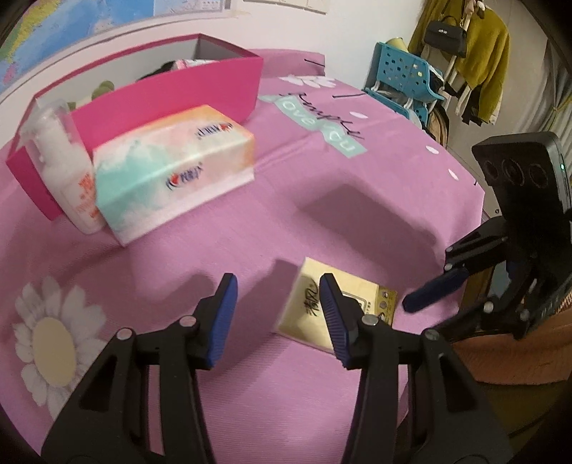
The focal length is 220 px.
[request] How far is the pink tablecloth @ (321, 221) from where the picture was taken (mm)?
[reply] 190 mm.
[request] Point to a large pastel tissue pack, then give the depth in mm.
[reply] (171, 164), 127 mm
[request] Find the depth of the pink box @ (171, 89). (in mm)
[reply] 155 mm.
[request] Checking: how far is the point at (200, 334) from my camera right now (mm)?
[reply] 73 mm.
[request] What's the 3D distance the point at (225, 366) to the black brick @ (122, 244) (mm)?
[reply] Not in this picture.
[request] Point to a blue plastic rack, then give the depth in mm.
[reply] (404, 82), 585 mm
